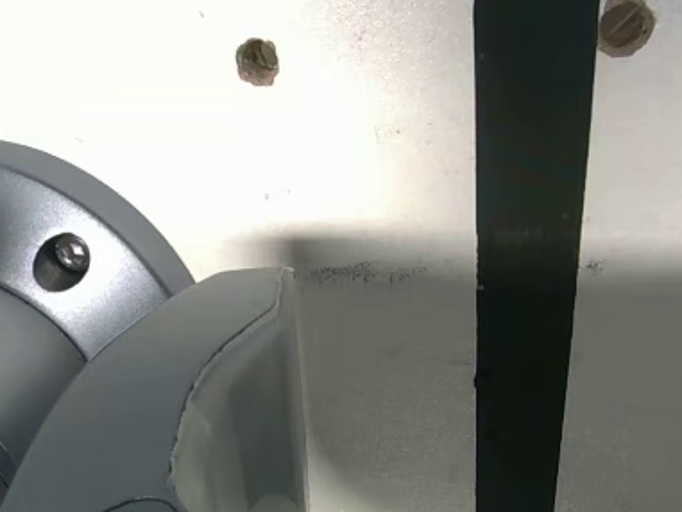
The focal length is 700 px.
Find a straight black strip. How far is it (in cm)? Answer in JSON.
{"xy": [534, 17], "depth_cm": 11.7}
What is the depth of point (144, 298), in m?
0.161
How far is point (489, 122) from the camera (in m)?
0.129
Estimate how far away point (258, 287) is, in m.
0.110
